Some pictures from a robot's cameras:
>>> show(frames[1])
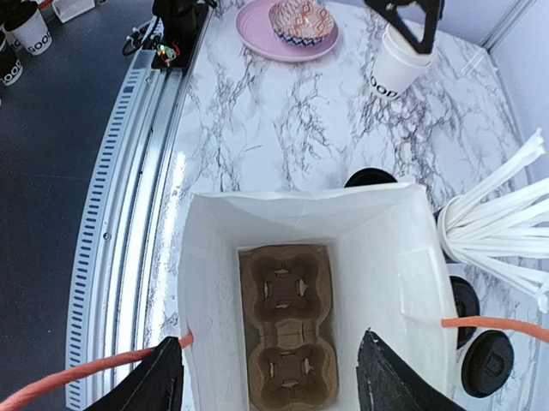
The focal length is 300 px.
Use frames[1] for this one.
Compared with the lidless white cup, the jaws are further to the left in the image.
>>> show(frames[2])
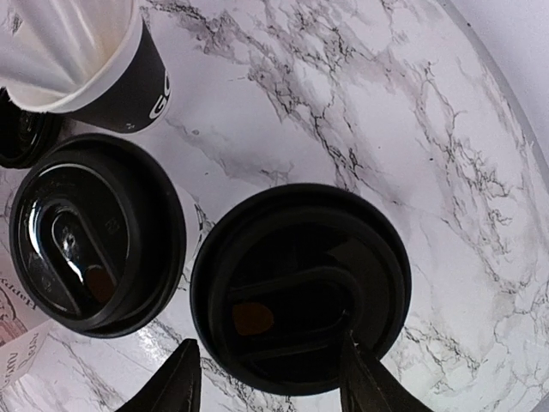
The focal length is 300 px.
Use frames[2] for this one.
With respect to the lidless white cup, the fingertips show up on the right side of the frame.
